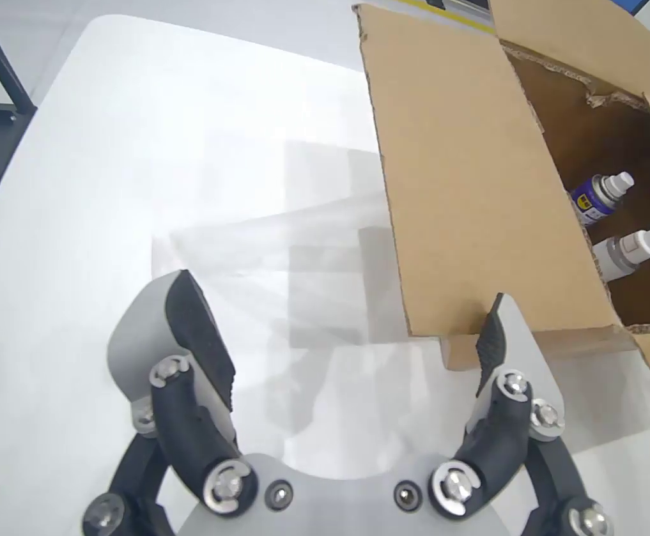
Q1. What's the spatial distance between point x=137, y=68 and point x=322, y=402 (centimetres)?
A1. 39.3

Q2. Tell me if point x=427, y=188 is beyond 40 cm from the camera.
A2. No.

Q3. Camera-to-point x=137, y=68 range (centimetres)?
A3. 33.6

Q4. Find the real distance, not the image one, between point x=435, y=443 and point x=427, y=188. Measure in centimetres.
A4. 21.2

